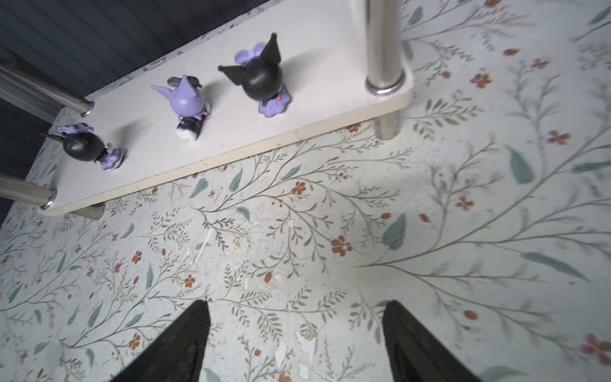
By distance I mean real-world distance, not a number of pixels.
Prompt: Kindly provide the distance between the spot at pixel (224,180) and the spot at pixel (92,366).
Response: About 25.5 cm, straight-line.

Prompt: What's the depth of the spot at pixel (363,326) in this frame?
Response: Approximately 18.3 cm.

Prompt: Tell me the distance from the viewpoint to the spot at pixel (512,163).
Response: Approximately 19.0 cm.

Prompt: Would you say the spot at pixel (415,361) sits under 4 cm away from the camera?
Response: no

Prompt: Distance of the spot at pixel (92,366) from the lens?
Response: Roughly 25.2 cm.

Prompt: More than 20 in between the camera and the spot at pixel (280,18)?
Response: no

